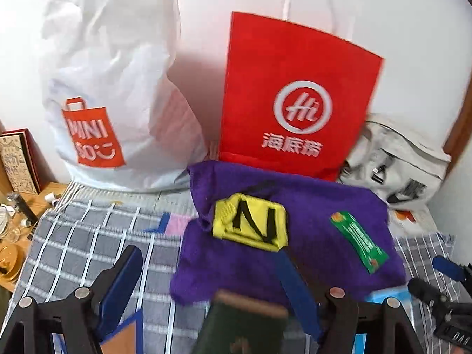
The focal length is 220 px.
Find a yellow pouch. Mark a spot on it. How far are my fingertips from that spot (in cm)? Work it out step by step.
Where the fingertips would meet: pixel (209, 248), depth ≈ 13.1 cm
Yellow pouch: pixel (254, 221), depth ≈ 29.0 cm
Forward = object depth - fingertip depth = 29.0 - 13.1 = 15.9 cm
Right of the fingertips ≈ 6.2 cm
Down from the fingertips ≈ 0.5 cm
Total distance = √(forward² + right² + down²) = √(15.9² + 6.2² + 0.5²) = 17.1 cm
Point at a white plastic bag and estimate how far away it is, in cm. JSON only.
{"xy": [126, 129], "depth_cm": 22.0}
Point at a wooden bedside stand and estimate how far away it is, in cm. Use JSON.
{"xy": [38, 201], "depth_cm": 51.8}
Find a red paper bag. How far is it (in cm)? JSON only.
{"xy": [299, 87], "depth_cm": 24.6}
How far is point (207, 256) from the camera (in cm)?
25.0
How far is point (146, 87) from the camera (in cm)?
19.5
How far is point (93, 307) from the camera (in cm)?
6.3
